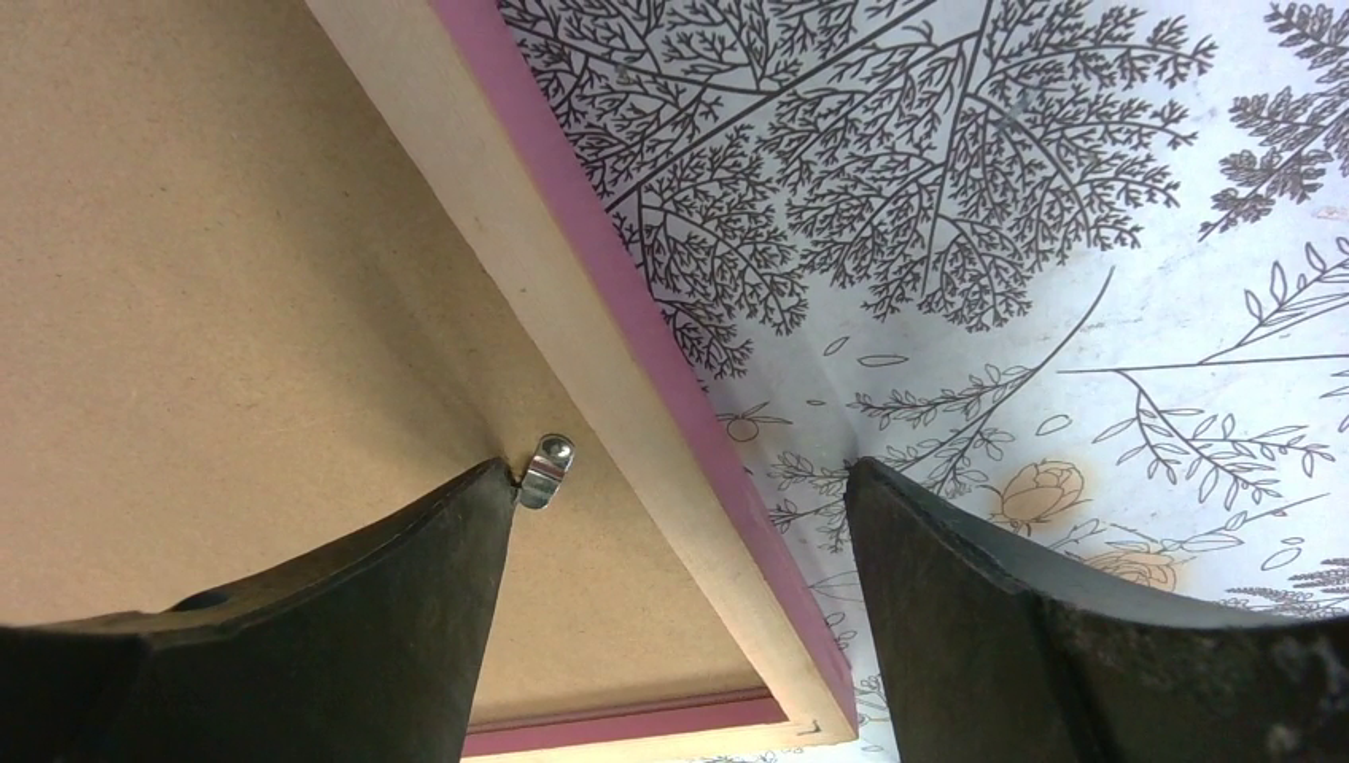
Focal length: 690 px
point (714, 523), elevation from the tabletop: 1.5 centimetres
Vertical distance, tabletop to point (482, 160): 1.6 centimetres
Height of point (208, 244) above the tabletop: 0.0 centimetres
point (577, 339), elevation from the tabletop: 1.6 centimetres
